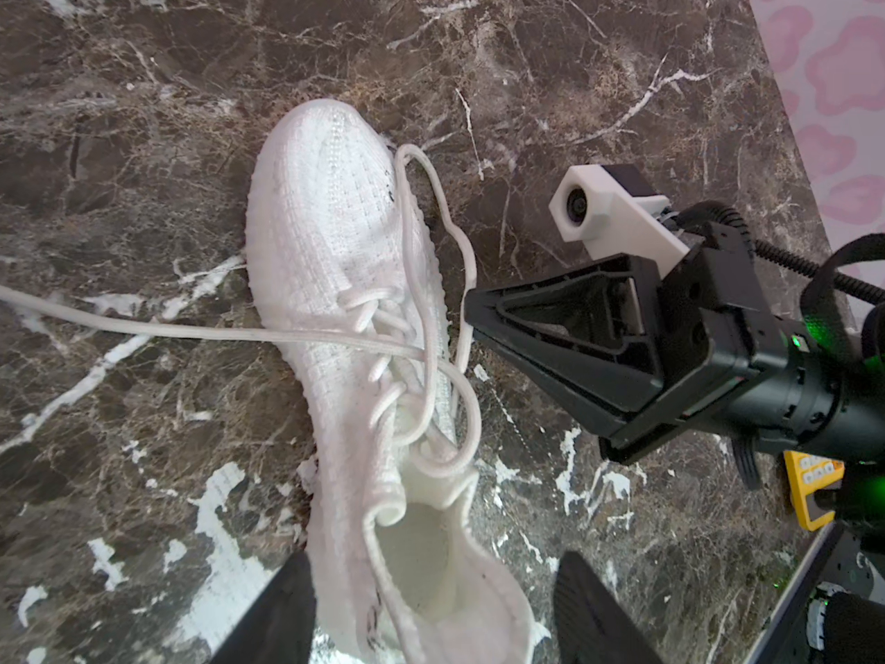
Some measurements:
Along the approach direction, how far must the gripper still advance to reach the white sneaker located at x=313, y=261?
[A] 123 millimetres
[B] 258 millimetres
-> A
Report the horizontal and vertical correction that brings the gripper in line with the white sneaker located at x=313, y=261.
[A] 47 millimetres to the right; 17 millimetres up
[B] 47 millimetres to the left; 17 millimetres up
-> B
